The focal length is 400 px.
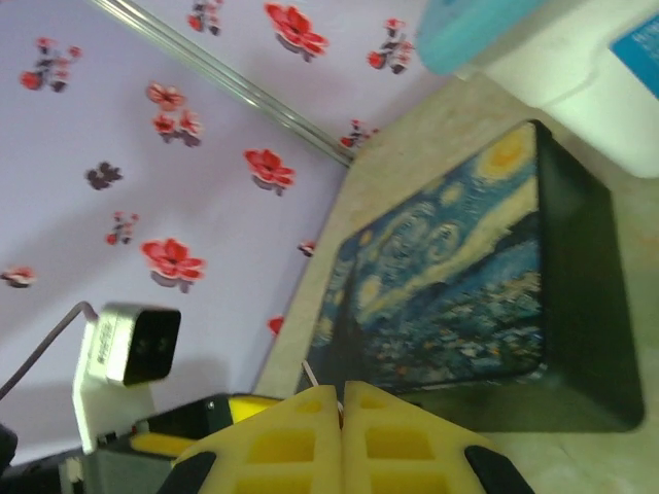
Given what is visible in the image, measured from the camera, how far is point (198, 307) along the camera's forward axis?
2.450ft

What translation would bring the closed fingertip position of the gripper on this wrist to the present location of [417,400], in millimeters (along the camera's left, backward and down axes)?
(-51, -155, 59)

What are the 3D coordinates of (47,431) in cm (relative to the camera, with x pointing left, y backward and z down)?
(43.4, -60.5, 28.1)

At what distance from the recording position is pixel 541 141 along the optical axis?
24.7 centimetres

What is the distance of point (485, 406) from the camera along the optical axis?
221mm

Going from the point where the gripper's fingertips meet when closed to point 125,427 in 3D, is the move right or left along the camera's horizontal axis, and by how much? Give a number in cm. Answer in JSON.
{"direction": "left", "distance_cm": 11.4}

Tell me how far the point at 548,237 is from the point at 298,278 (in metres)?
0.668

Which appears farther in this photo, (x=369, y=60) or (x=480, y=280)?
(x=369, y=60)

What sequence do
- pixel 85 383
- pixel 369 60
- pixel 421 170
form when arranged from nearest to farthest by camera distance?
pixel 85 383 → pixel 421 170 → pixel 369 60

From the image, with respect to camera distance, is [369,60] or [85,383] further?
[369,60]

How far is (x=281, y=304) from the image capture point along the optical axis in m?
0.821

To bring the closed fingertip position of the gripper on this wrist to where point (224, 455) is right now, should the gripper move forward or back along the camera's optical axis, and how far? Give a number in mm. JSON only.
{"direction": "back", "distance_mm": 30}

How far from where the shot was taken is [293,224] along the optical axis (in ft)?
2.827

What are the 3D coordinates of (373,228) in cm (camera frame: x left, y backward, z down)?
(-4.0, -39.2, -1.8)

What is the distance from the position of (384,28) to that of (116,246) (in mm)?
574

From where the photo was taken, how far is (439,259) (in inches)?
10.81

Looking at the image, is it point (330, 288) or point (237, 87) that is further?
point (237, 87)

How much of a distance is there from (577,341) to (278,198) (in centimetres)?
72.2

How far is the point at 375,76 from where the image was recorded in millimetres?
697

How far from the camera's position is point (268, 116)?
0.873 m

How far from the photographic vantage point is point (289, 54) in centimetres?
72.6

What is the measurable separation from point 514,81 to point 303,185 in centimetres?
68.7

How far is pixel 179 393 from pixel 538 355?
0.677 m

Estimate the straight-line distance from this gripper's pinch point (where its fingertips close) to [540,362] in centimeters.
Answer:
12.2

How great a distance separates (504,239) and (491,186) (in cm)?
4.8

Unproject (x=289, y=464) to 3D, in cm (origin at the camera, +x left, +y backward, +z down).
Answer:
(0.6, -6.0, 3.3)

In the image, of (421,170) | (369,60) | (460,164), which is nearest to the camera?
(460,164)
